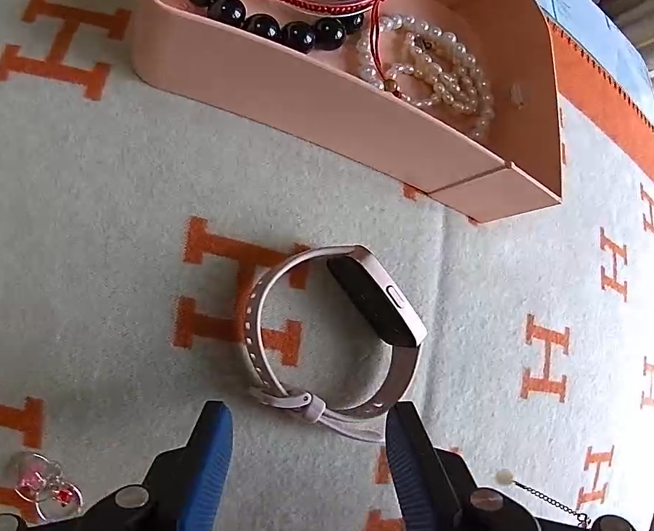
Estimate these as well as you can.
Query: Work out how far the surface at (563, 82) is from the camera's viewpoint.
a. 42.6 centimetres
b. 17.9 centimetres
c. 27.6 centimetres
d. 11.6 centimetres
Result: c
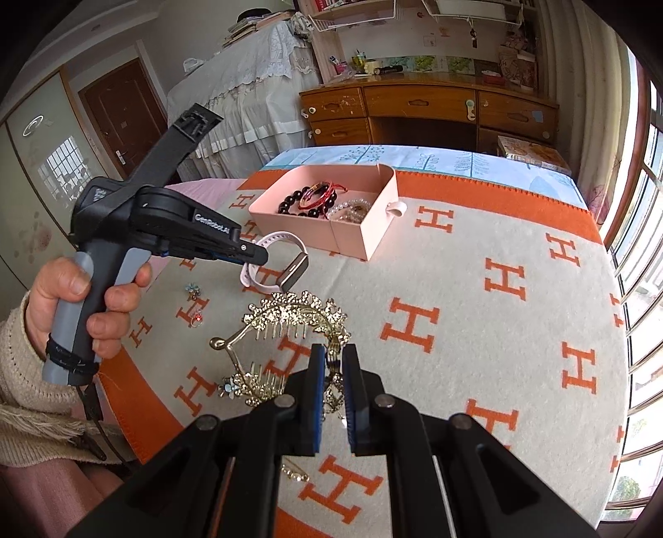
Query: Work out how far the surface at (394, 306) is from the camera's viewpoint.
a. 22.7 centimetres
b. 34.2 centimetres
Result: a
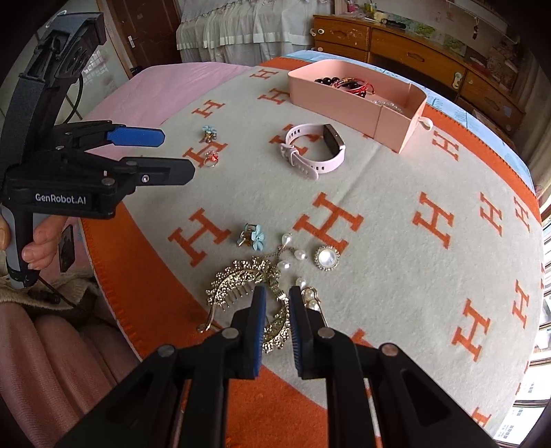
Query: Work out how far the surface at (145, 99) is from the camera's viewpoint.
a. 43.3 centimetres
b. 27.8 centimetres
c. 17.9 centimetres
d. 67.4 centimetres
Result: d
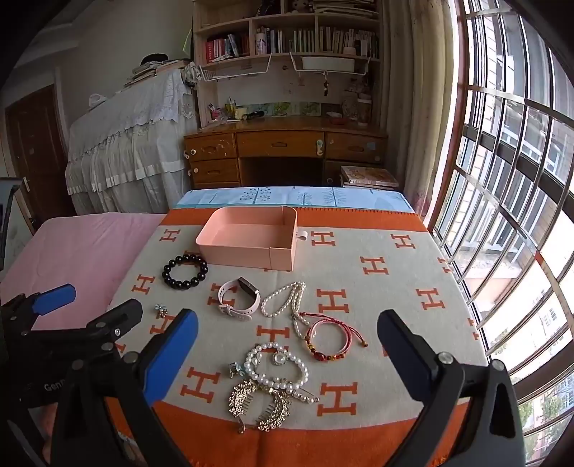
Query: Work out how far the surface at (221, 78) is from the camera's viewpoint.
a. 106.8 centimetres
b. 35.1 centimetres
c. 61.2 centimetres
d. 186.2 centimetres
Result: a
